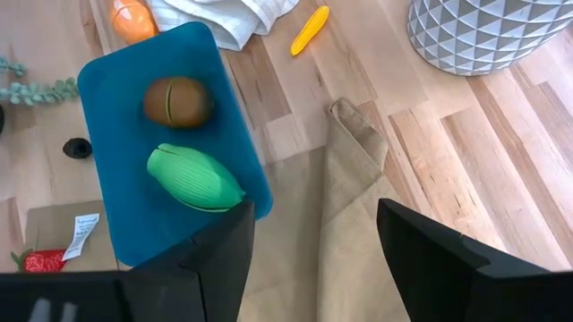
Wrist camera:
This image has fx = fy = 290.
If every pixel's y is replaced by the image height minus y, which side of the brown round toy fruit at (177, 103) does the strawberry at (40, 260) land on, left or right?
left

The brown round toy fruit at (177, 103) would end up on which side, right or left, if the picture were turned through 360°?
left

